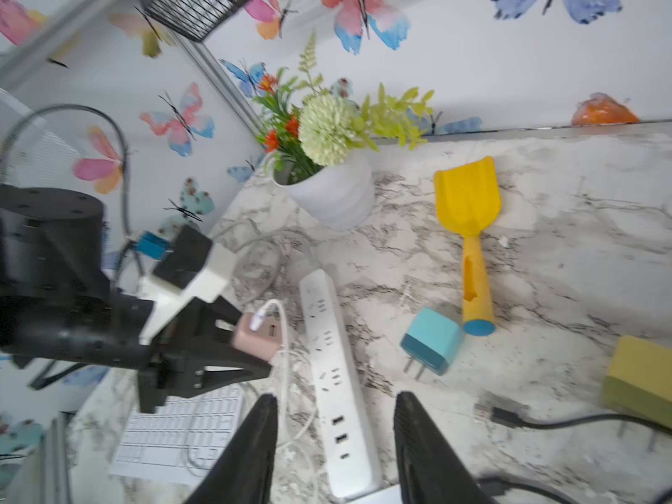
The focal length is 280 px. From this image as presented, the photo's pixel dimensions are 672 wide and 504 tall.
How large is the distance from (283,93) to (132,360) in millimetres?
296

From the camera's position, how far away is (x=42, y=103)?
479 millimetres

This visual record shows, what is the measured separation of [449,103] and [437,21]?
0.107 m

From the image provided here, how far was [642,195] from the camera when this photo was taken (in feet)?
0.863

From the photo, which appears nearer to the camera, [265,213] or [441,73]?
[441,73]

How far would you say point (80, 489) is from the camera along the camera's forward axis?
42.2 cm

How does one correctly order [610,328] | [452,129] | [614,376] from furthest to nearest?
1. [452,129]
2. [610,328]
3. [614,376]

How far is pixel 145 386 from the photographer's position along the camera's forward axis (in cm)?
20.5

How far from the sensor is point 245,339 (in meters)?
0.240

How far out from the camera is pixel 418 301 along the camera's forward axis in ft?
1.037

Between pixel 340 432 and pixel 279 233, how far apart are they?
0.327m

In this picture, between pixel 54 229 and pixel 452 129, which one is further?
pixel 452 129

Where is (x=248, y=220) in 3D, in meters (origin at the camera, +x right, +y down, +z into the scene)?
(-0.185, -0.061, 0.586)

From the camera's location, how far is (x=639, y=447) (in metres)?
0.189

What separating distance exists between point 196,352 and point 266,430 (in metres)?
0.160

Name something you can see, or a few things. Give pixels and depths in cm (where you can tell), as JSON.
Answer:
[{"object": "yellow-green block", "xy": [660, 384], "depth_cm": 18.1}, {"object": "loose black cable", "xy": [499, 412]}, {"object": "teal charger block", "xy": [430, 340], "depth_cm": 26.2}]

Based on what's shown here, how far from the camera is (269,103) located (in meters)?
0.333

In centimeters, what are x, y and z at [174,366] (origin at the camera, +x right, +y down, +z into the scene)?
(-12.2, 8.1, 21.0)
